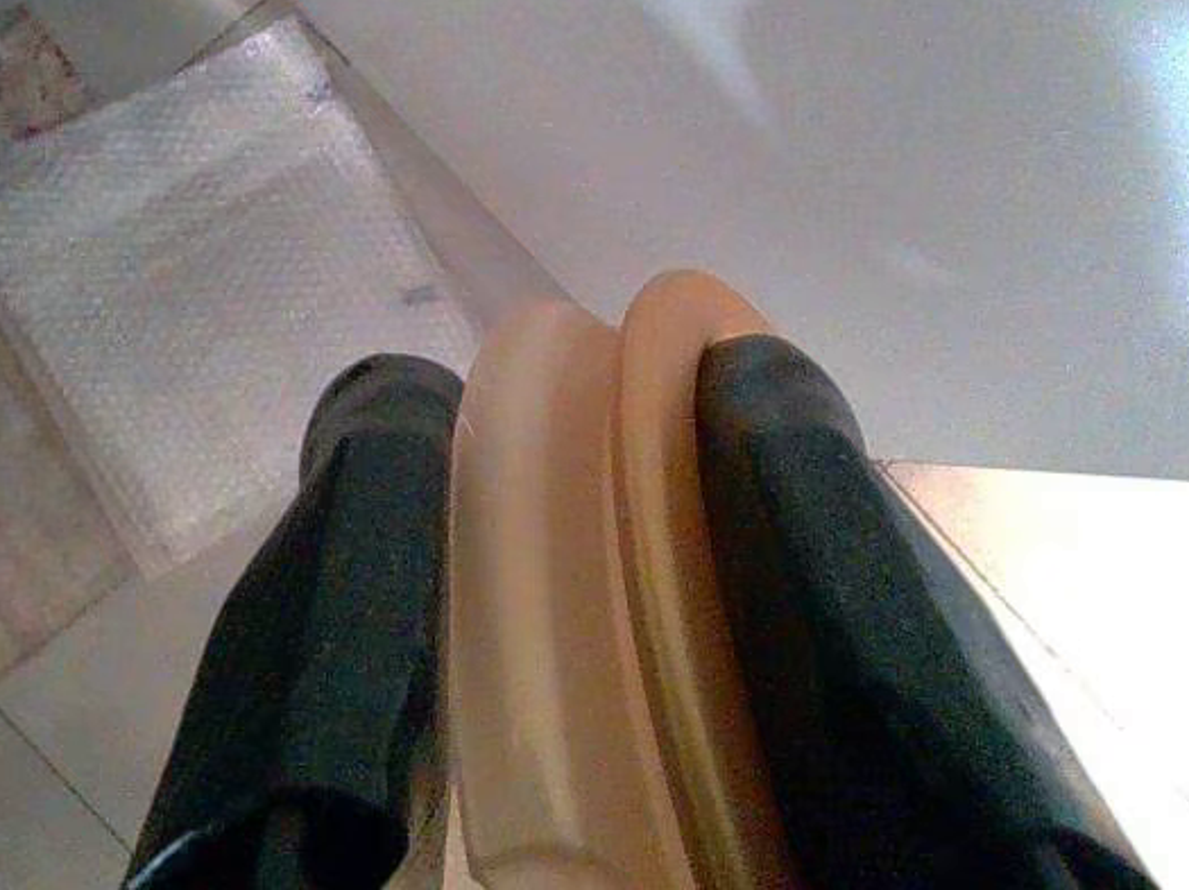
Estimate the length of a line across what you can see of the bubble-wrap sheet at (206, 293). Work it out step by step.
Physical size: about 28.6 cm
Edge pixels: (43, 386), (392, 188)
Size in the image = sqrt((392 - 43)^2 + (386 - 188)^2) = 401 px
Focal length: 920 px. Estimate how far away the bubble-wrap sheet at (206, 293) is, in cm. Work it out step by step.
Distance from the camera = focal length * physical size / size in the image = 920 * 28.6 / 401 = 65.6 cm
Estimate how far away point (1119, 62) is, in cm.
17.9
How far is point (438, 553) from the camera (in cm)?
6.7
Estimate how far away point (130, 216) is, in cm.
65.9
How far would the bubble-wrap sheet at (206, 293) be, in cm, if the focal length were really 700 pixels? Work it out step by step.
Distance from the camera = focal length * physical size / size in the image = 700 * 28.6 / 401 = 49.9 cm
